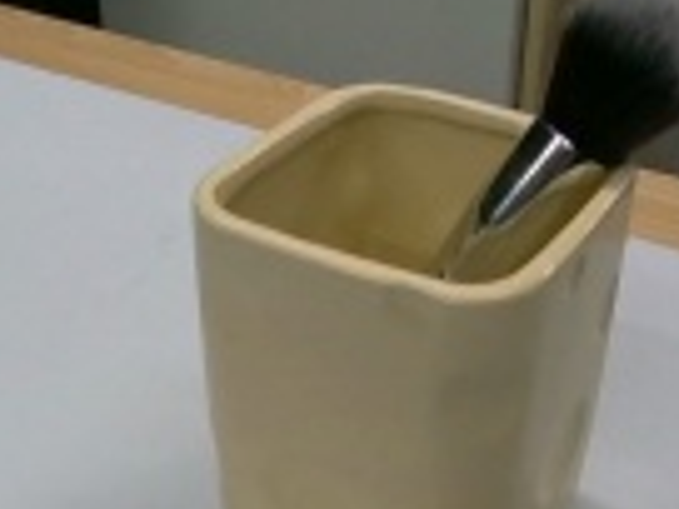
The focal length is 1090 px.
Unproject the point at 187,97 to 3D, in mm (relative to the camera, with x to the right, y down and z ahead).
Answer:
(-82, -83, 596)

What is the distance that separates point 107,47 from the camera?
65.6 centimetres

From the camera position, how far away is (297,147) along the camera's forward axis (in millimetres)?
267

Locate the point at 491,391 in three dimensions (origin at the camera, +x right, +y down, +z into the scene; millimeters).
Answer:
(30, 28, 217)

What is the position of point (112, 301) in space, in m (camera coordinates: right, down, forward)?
(-0.083, 0.018, 0.398)

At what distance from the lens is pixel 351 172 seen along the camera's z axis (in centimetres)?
29.1

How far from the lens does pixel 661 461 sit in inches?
12.78

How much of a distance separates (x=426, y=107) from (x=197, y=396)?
0.130 m

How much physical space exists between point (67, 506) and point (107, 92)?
0.289 metres

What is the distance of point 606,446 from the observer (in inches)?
13.01

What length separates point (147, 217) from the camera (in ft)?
1.474

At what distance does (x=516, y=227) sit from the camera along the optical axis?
0.250 metres

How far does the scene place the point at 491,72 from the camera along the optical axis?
162.3 centimetres

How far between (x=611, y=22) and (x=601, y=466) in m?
0.146

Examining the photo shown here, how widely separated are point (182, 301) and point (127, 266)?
0.109ft

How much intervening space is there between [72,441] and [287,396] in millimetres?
121

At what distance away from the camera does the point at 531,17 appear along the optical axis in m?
1.558

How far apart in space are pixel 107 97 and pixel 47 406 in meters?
0.236
